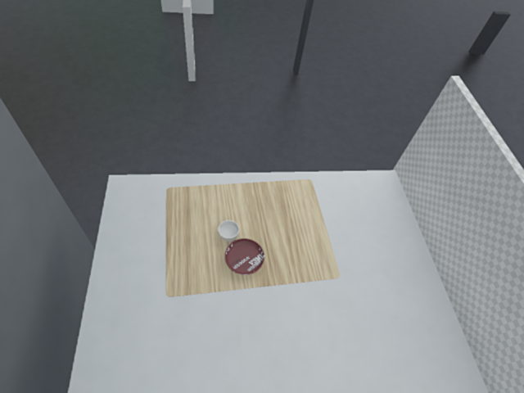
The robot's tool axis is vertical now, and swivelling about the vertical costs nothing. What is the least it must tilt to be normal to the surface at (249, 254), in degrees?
0
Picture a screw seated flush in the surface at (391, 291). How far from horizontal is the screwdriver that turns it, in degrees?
90
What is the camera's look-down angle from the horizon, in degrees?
54
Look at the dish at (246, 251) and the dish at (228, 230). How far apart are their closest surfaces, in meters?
0.007
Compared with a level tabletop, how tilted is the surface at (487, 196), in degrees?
90
